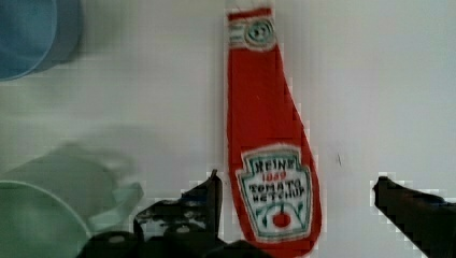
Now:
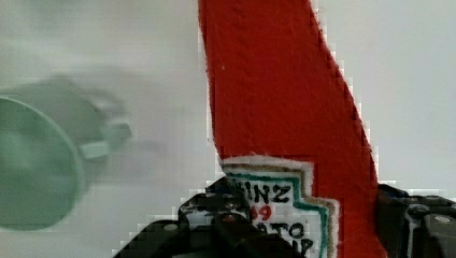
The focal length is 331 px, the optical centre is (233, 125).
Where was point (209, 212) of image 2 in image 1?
on the gripper
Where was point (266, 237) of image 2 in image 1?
on the gripper
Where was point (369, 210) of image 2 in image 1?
moved
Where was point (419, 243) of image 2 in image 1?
on the gripper
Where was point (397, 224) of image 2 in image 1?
on the gripper
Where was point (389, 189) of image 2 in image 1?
on the gripper
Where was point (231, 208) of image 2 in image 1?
on the gripper
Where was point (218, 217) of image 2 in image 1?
on the gripper
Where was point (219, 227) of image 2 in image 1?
on the gripper
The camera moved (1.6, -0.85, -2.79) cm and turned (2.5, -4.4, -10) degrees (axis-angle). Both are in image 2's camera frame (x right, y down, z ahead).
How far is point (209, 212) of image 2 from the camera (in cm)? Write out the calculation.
Match in image 1: it moves with the camera, so can't triangulate
Depth by eye ~ 11.5 cm
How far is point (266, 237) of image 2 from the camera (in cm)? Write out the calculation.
Match in image 1: it moves with the camera, so can't triangulate
Depth by eye ~ 9.0 cm
